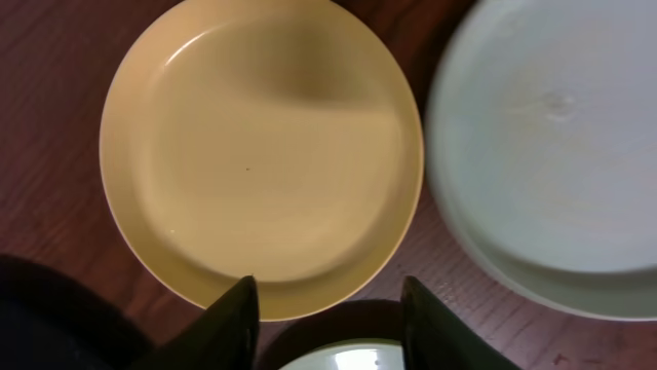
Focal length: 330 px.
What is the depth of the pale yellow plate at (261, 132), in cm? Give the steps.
Physical size ~ 18.9 cm
Edge pixels: (101, 160), (422, 160)
Size in pixels = 422 - 101 = 321 px
Depth = focal length * physical size / size in pixels = 330 * 18.9 / 321 = 19.4 cm
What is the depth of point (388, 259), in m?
0.18
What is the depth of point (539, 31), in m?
0.17
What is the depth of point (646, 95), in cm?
16.4
